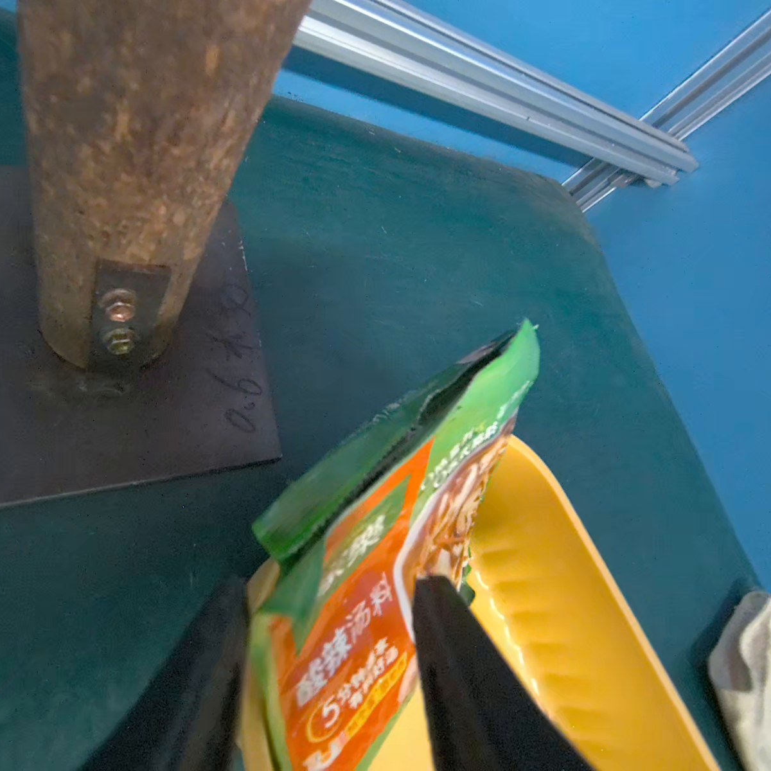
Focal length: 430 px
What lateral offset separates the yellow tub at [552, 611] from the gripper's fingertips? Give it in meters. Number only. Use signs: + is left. -0.112
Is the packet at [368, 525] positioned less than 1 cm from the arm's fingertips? No.
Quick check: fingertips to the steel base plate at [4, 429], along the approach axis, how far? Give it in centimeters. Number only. 7.4
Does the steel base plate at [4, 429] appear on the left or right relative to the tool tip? left
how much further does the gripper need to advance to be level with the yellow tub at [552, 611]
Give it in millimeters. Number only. 79
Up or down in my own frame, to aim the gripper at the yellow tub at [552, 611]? down
